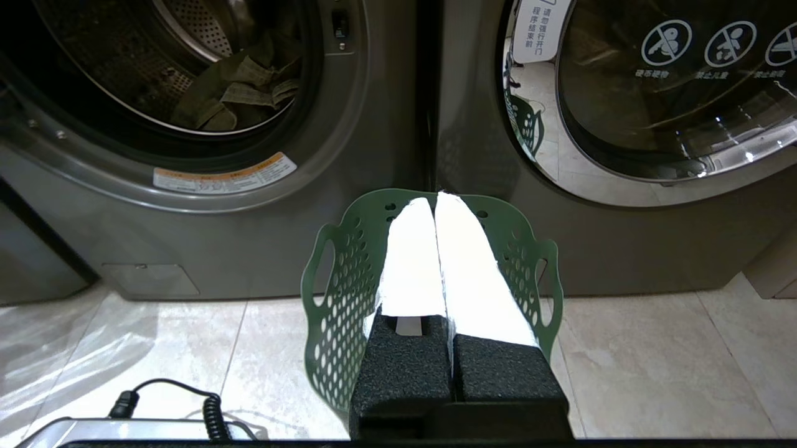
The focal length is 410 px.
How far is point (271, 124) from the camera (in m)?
0.679
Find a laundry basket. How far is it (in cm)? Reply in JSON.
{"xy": [336, 312], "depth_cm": 61.8}
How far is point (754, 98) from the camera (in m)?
0.527
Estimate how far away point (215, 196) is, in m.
0.673
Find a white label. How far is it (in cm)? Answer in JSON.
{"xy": [239, 181], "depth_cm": 66.5}
